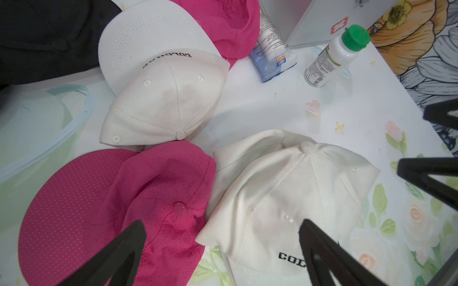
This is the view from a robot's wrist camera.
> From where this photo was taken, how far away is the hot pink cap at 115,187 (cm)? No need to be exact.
19
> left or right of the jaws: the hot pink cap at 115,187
left
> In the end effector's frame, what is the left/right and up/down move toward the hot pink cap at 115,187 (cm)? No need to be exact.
13 left; 4 down
